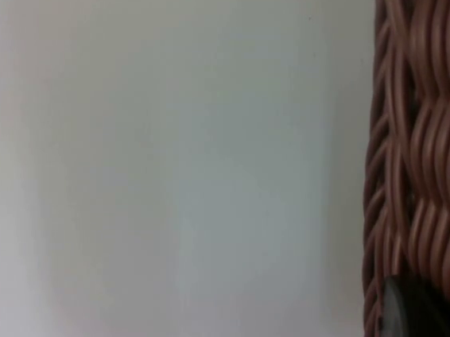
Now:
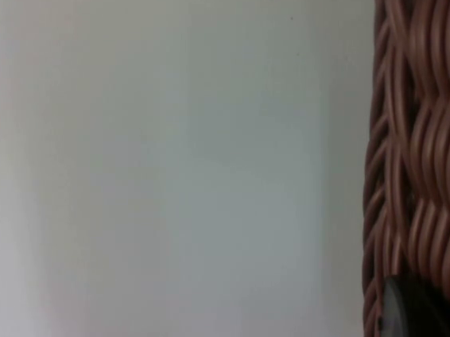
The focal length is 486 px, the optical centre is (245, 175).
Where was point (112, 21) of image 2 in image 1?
[133, 14]
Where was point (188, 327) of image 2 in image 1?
[197, 322]
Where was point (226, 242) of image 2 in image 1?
[237, 239]
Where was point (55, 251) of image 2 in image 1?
[69, 242]
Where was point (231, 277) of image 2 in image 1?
[241, 274]
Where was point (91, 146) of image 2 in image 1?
[109, 139]
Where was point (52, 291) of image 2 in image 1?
[64, 282]
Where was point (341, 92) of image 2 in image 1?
[355, 93]
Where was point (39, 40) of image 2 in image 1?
[61, 31]
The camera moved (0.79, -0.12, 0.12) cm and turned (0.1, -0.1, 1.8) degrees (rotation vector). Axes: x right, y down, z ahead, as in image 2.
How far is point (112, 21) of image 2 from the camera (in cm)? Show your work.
Same point in image 1: (133, 14)
Lens distortion: small
With the camera's turn undone = (133, 14) rotated by (-0.1, 0.1, -1.8) degrees = (129, 19)
Shift in x = 129 - 112 = 17 px
Pixels from centre = 129 - 245 = -116 px
Depth = (focal length · move right - pixels from centre · move ahead) / shift = (486 · 0.79 - (-116) · 0.12) / 17 = (383.94 - (-13.92)) / 17 = 397.86 / 17 = 23.4 cm
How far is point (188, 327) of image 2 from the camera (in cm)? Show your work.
Same point in image 1: (197, 322)
Lens distortion: small
With the camera's turn undone = (197, 322) rotated by (-0.1, 0.1, -1.8) degrees = (202, 324)
Shift in x = 202 - 188 = 14 px
Pixels from centre = 202 - 245 = -43 px
Depth = (focal length · move right - pixels from centre · move ahead) / shift = (486 · 0.79 - (-43) · 0.12) / 14 = (383.94 - (-5.16)) / 14 = 389.1 / 14 = 27.8 cm
